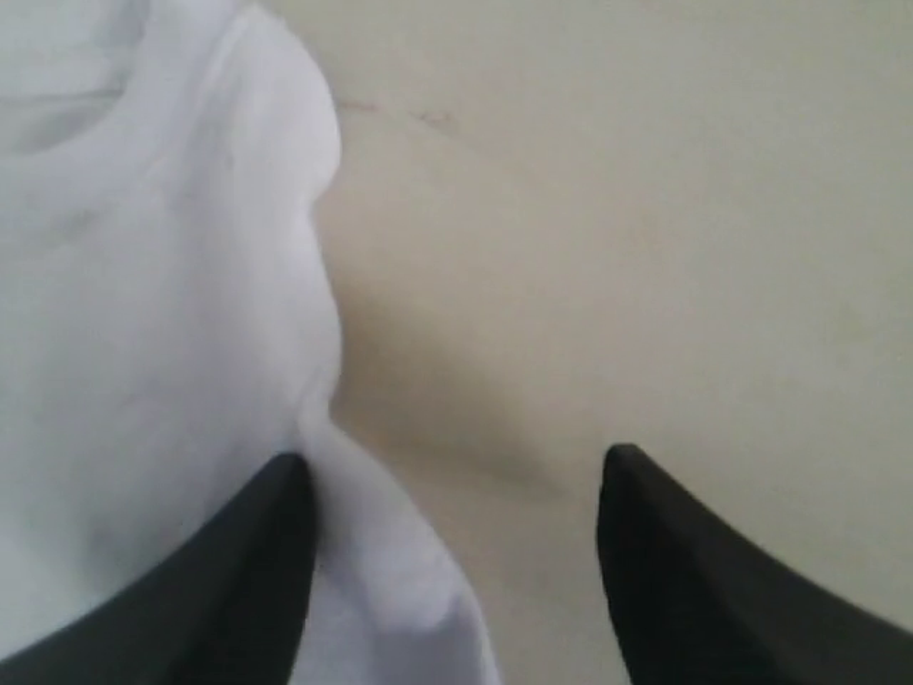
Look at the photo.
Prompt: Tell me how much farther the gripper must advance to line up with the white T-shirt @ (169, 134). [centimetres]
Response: 3.7

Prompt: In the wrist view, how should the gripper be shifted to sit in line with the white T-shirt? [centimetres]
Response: 5.5 to the left, 5.8 up

